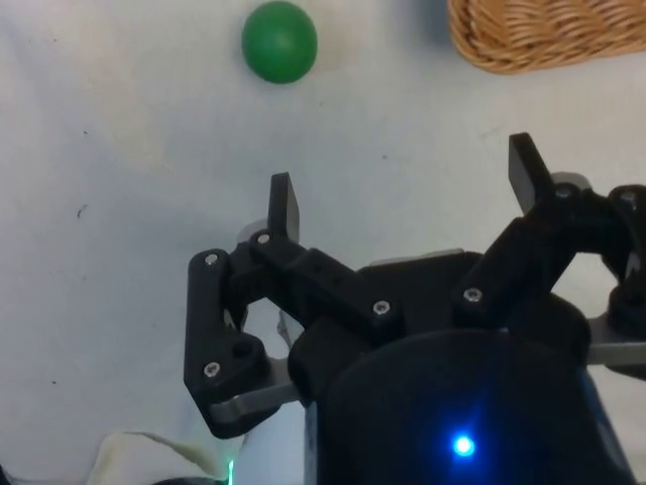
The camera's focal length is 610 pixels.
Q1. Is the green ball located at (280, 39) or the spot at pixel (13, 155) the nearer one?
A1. I'd say the green ball located at (280, 39).

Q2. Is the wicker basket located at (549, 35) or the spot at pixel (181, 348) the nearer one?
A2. I'd say the wicker basket located at (549, 35).

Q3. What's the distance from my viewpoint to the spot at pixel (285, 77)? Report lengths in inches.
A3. It's about 13.8 inches away.

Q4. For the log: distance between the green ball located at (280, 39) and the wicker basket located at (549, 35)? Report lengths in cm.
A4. Looks like 14.2 centimeters.

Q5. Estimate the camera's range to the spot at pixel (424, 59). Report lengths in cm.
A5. About 38.4 centimeters from the camera.

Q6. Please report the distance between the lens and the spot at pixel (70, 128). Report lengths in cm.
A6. The depth is 40.9 centimeters.

